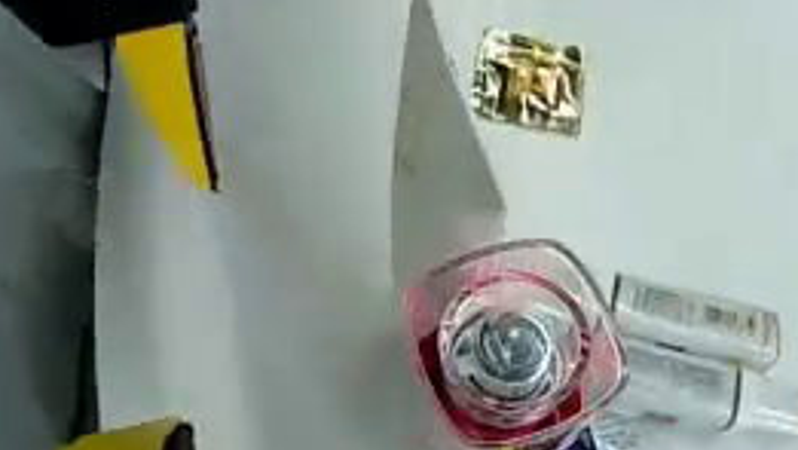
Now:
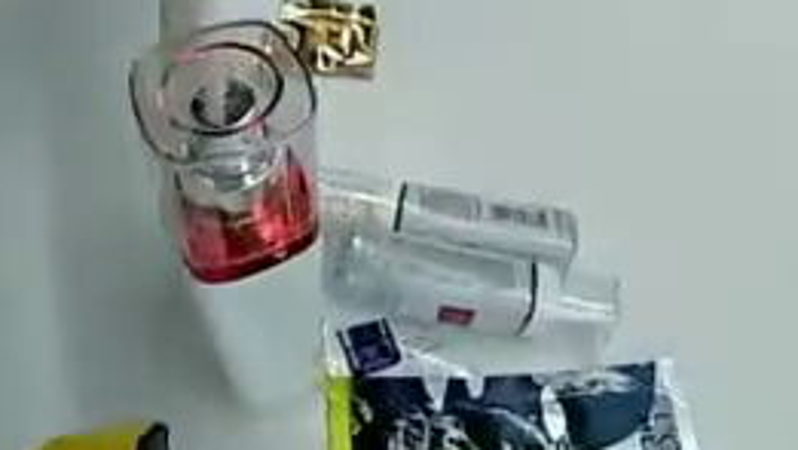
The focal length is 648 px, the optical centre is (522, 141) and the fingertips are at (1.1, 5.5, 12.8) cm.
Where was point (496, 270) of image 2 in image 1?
[704, 378]
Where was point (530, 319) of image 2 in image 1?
[729, 428]
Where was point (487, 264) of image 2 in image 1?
[696, 371]
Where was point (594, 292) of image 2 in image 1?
[791, 402]
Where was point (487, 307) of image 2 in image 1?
[690, 414]
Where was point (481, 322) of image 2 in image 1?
[681, 427]
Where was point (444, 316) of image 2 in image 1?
[647, 419]
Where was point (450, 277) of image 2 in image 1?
[660, 382]
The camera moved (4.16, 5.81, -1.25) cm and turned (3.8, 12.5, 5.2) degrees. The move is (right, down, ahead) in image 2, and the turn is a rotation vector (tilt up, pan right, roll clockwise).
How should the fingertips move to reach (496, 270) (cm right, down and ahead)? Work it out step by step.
In image 1: (704, 378)
Lens distortion: too large to triangulate
Depth ≈ 26.9 cm
Right of the camera = (x - centre x) × depth / focal length = (496 - 522) × 26.9 / 648 = -1.1 cm
Down from the camera = (y - centre y) × depth / focal length = (270 - 141) × 26.9 / 648 = 5.4 cm
Offset = (right, down, depth) - fingertips = (-1.1, 5.4, 26.9) - (1.1, 5.5, 12.8) = (-2.2, -0.1, 14.1) cm
Between the fingers? no
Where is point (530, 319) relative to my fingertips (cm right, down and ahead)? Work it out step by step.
In image 1: (729, 428)
Lens distortion: too large to triangulate
Depth ≈ 26.7 cm
Right of the camera ≈ 0.3 cm
Down from the camera ≈ 7.5 cm
Offset = (right, down, depth) - fingertips = (0.3, 7.5, 26.7) - (1.1, 5.5, 12.8) = (-0.8, 2.0, 13.9) cm
Between the fingers? no
